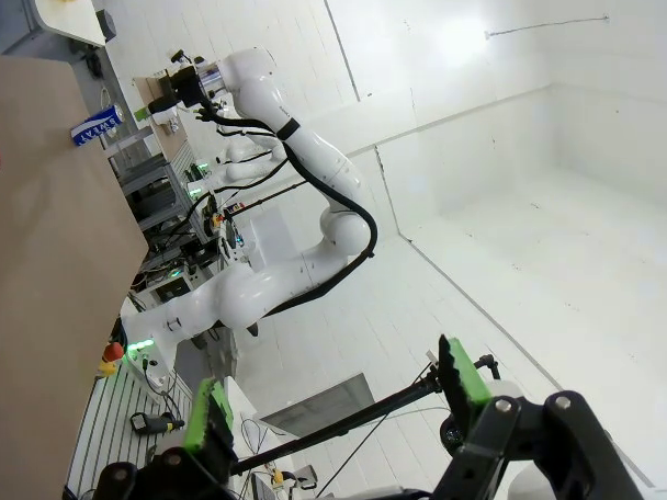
distance camera the blue can at [98, 126]
[A] 1.2 ft [B] 2.5 ft
Answer: B
How far off is the spot at pixel [125, 387] from whoever took this picture?
[A] 2.8 ft [B] 5.3 ft [C] 10.1 ft [D] 1.4 ft
Answer: A
Please estimate how far the blue can at [98, 126] lies from the spot at pixel [125, 387].
[A] 2.0 ft [B] 1.4 ft [C] 2.9 ft
Answer: A
